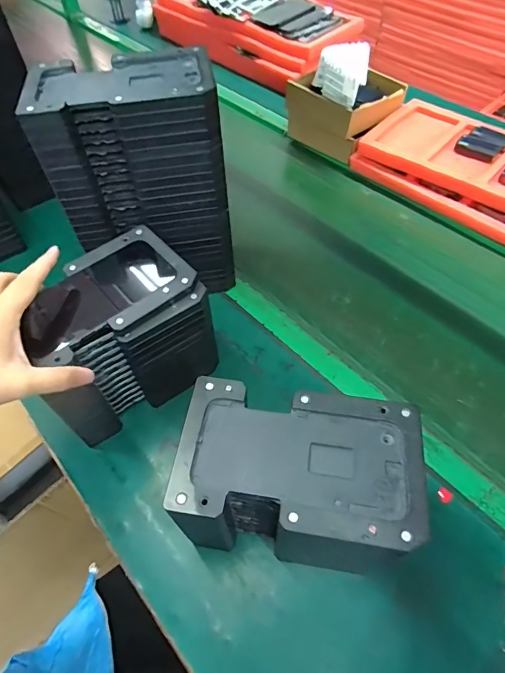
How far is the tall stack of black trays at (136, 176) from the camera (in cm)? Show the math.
Opposite edges: (204, 52), (206, 288)
True size ≈ 30.0 cm
Size in the image = √((206 − 204)² + (288 − 52)²) = 236 px
Focal length ≈ 410 px
Depth = focal length × true size / size in the image = 410 × 30.0 / 236 = 52.1 cm
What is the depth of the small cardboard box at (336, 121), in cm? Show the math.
Opposite edges: (285, 99), (404, 99)
True size ≈ 23.4 cm
Size in the image = 404 − 285 = 119 px
Depth = focal length × true size / size in the image = 410 × 23.4 / 119 = 80.6 cm
